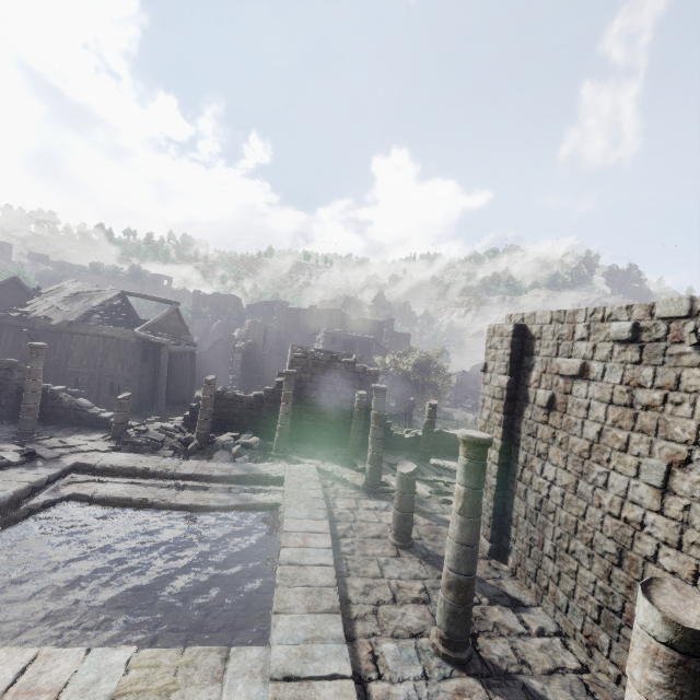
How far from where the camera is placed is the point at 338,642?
5820 mm

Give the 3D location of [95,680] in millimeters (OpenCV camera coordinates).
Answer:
(-3380, 4398, 4652)

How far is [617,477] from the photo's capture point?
21.8 ft

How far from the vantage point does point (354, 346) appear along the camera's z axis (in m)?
48.3

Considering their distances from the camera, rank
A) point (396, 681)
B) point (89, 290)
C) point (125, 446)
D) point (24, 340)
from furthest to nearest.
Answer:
point (89, 290)
point (24, 340)
point (125, 446)
point (396, 681)

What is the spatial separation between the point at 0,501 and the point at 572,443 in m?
13.8

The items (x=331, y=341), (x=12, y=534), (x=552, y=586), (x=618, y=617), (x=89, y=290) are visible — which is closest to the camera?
(x=618, y=617)

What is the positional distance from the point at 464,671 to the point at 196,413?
1551cm

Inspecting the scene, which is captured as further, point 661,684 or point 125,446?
point 125,446

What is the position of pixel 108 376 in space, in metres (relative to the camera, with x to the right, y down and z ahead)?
(-16.72, 1.86, 24.27)

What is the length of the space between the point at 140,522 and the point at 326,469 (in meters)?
7.08

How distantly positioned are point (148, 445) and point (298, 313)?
4741 centimetres

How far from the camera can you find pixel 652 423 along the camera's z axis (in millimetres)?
6168

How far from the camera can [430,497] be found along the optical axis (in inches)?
513

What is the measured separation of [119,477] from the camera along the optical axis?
12016 mm

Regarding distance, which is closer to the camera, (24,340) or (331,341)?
(24,340)

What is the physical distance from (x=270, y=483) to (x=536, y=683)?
30.5 feet

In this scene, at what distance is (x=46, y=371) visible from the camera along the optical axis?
24234mm

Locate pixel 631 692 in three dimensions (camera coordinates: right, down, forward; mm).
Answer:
(2504, 3048, 3111)

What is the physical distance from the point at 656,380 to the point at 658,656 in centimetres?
476

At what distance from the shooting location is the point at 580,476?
293 inches

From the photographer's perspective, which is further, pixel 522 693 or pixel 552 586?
pixel 552 586

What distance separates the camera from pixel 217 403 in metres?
18.0
